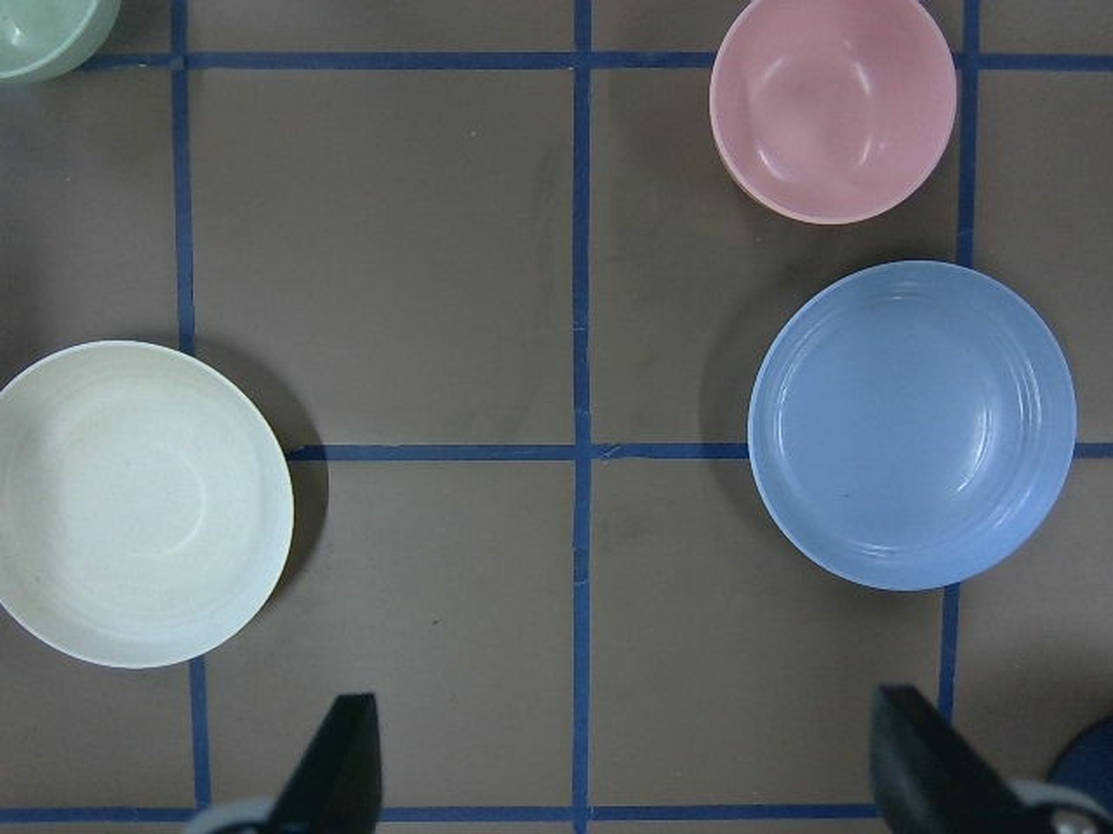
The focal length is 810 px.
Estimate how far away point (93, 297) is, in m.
0.502
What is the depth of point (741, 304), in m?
0.506
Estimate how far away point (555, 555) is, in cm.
51.7
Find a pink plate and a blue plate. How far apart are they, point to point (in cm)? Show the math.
Pink plate: pixel (832, 91), depth ≈ 48.7 cm
Blue plate: pixel (913, 417), depth ≈ 50.9 cm
Difference in the image plane ≈ 20.6 cm
Depth difference = 50.9 - 48.7 = 2.2 cm
Distance = √(difference in the image plane² + depth difference²) = √(20.6² + 2.2²) = 20.7 cm
